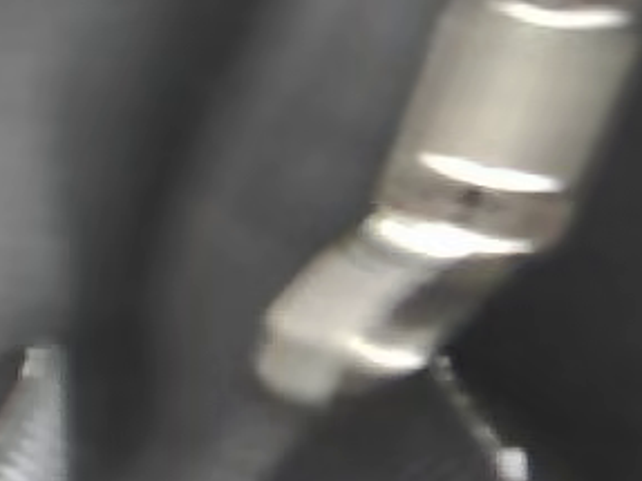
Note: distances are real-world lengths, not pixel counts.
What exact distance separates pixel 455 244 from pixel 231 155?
0.95 inches

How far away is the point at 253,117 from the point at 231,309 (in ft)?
0.071

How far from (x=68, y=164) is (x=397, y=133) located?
38 millimetres

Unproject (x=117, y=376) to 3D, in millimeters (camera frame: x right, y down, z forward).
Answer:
(-23, 16, 126)

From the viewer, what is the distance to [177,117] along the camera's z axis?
0.115 meters

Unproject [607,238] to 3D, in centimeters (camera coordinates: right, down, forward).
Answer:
(2.8, 0.0, 11.1)

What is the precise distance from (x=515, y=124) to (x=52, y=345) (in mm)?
59

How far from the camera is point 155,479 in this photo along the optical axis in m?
0.126

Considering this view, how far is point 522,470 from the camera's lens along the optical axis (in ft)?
0.310

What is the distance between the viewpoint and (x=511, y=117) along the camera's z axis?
10.4 centimetres

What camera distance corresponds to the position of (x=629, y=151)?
0.353 ft

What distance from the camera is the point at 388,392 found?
0.380 ft

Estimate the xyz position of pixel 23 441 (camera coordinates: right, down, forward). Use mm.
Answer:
(-29, 20, 109)

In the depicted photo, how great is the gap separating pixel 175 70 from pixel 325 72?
1.7 cm

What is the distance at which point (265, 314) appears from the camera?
0.385ft

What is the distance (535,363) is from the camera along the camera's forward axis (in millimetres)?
118

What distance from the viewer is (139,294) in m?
0.123
